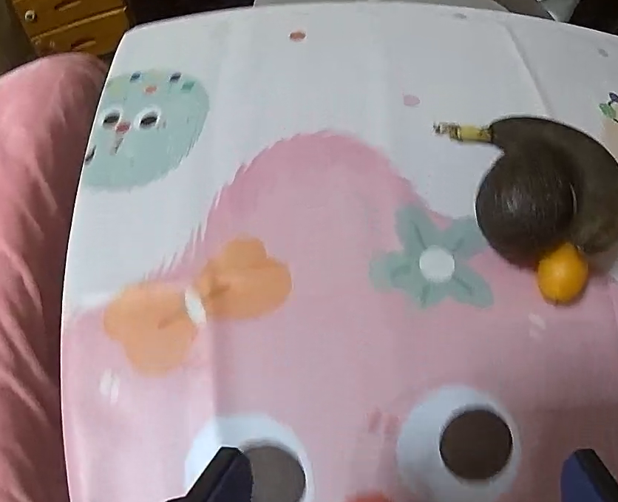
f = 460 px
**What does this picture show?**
It shows a few pieces of fruit grouped on the right side of a table covered with a cartoon-printed cloth, with dark gripper tips at the bottom edge.

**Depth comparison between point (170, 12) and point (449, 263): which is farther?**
Point (170, 12) sits farther back.

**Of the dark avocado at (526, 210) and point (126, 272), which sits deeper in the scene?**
Looks like point (126, 272).

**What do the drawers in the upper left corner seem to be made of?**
They seem to be made of wood.

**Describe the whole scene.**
A table is covered with a white and pink cloth printed with cartoon designs, including big eyes, an orange bow and a green flower. On the right side sit a dark round fruit that looks like an avocado, a very dark banana-like fruit with a yellowish stem, and a small orange fruit. Pink fabric runs along the left side, and wooden drawers show in the upper left corner.

